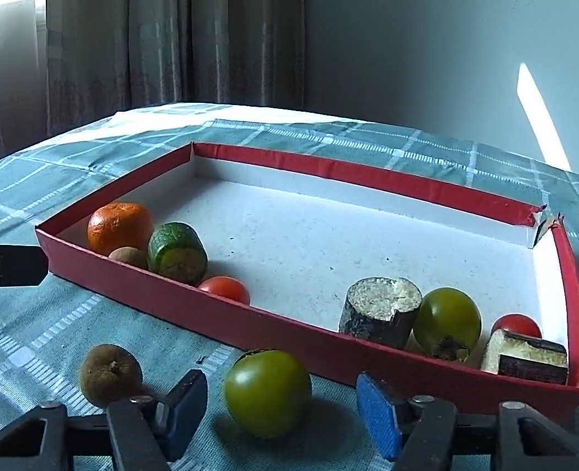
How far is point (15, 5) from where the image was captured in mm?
682

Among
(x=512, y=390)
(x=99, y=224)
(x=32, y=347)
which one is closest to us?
(x=512, y=390)

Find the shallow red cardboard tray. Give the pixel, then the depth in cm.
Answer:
(396, 354), 14.9 cm

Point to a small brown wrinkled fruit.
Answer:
(110, 373)

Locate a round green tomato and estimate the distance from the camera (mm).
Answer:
[268, 393], 141 mm

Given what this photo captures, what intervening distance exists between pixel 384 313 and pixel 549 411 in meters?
0.09

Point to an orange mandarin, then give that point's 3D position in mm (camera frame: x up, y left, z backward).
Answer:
(119,227), at (7, 104, -239)

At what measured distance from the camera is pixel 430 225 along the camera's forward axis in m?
0.31

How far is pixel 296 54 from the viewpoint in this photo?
1.29 metres

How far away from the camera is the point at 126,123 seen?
60.5 cm

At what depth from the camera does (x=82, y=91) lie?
0.89m

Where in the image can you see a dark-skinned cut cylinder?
(378, 313)

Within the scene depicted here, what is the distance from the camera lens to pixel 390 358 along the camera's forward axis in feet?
0.49

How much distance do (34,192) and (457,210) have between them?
0.40 meters

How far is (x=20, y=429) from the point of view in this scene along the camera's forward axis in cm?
6.8

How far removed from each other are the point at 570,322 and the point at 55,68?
3.215ft

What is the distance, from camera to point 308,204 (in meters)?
0.33

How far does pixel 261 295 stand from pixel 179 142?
1.082 ft

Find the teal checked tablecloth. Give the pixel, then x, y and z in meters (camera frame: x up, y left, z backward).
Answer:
(10, 349), at (-0.057, 0.151, -0.180)

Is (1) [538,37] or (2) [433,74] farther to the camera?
(2) [433,74]

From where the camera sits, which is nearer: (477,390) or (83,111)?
(477,390)

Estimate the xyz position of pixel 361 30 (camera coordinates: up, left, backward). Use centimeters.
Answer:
(63.2, -22.0, -114.7)

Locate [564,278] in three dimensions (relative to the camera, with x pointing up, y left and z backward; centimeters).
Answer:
(-2.2, -17.0, -21.3)
